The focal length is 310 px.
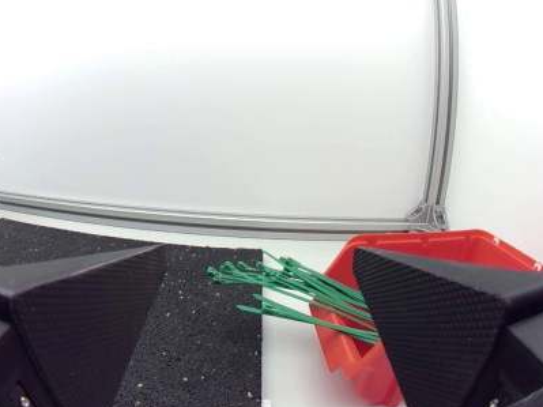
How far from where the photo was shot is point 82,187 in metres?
0.630

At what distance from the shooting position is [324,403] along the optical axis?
0.798 ft

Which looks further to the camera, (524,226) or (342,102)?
(342,102)

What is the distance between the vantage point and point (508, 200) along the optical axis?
400 mm

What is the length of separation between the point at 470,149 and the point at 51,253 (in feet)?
2.580

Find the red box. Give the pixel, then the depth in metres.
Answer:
[380,377], 0.210 metres

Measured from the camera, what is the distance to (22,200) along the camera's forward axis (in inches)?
23.28

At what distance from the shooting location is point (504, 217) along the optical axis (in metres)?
0.409

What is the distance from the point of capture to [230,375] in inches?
10.30

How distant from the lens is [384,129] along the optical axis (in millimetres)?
607

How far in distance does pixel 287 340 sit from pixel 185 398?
140 mm

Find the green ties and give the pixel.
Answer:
[290,290]

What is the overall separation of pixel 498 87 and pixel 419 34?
0.757ft

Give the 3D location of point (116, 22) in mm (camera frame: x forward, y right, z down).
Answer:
(519, -334, -381)

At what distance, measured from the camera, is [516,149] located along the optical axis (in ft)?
1.229

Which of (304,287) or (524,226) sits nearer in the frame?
(304,287)

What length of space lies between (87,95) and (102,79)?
0.053 metres

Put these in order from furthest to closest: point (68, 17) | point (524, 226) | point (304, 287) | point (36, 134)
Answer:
point (36, 134) → point (68, 17) → point (524, 226) → point (304, 287)

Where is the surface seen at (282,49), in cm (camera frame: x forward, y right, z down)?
(55.6, 2.3, -30.1)
